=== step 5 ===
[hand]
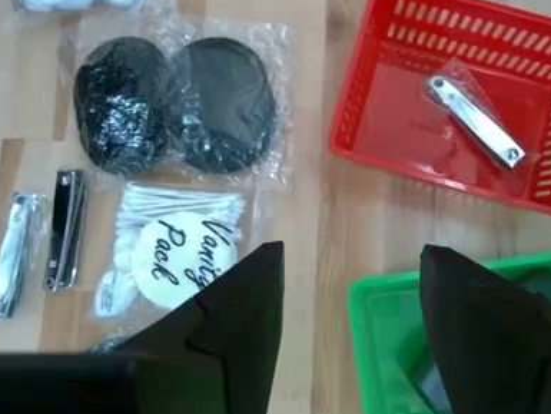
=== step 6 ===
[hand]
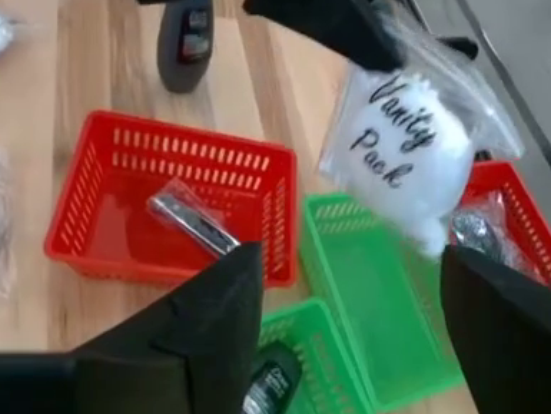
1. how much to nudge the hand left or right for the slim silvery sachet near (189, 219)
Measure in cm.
10.2 left
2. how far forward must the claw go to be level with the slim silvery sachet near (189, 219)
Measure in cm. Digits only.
22.5
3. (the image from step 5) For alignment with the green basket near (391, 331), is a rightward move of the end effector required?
yes
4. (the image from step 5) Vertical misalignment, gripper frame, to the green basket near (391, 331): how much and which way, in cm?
13.8 down
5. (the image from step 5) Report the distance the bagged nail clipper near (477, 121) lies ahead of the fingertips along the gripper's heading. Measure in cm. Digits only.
20.5
